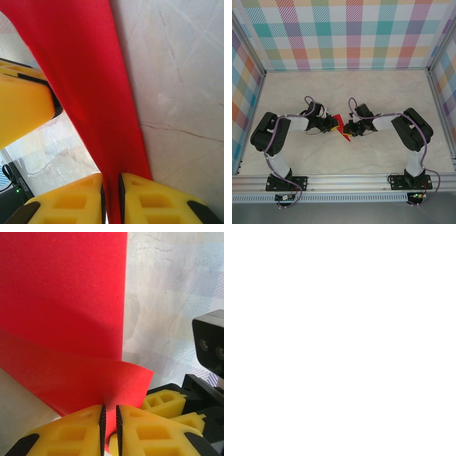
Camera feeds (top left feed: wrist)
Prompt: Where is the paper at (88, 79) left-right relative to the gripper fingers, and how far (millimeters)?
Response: Left: 10 mm

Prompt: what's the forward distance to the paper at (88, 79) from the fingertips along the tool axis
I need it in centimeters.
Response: Approximately 0.6 cm

